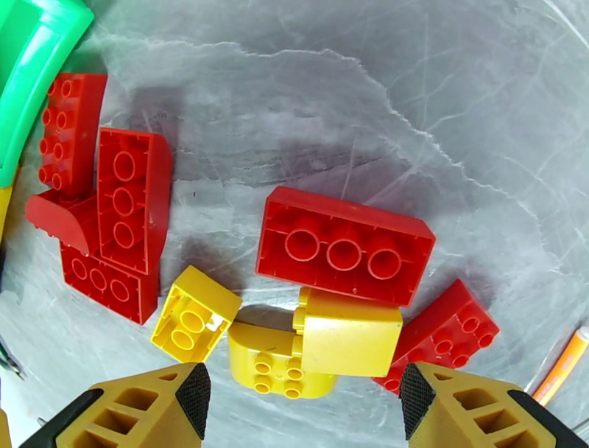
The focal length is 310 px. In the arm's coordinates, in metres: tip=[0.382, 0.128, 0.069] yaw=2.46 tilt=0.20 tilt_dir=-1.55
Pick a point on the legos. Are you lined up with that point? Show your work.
Legos: pixel (344, 245)
Spot straight below the gripper: (318, 328)
Gap right in the picture: about 0.008 m
Gap up in the picture: about 0.030 m
Picture right, in the arm's axes = (cos(yaw), sin(yaw)) = (cos(2.46), sin(2.46)) = (-0.777, 0.630)
Picture up, in the arm's axes = (-sin(yaw), cos(yaw)) = (-0.630, -0.777)
Move = gap right * picture right + gap up * picture up = 0.008 * (-0.777, 0.630) + 0.030 * (-0.630, -0.777) = (-0.025, -0.018) m
Goal = tip + move = (0.382, 0.128) + (-0.025, -0.018) = (0.357, 0.110) m
Distance to move = sqrt((-0.025)^2 + (-0.018)^2) = 0.031 m
Lined up (within 0.02 m)? 0.031 >= 0.02, so no
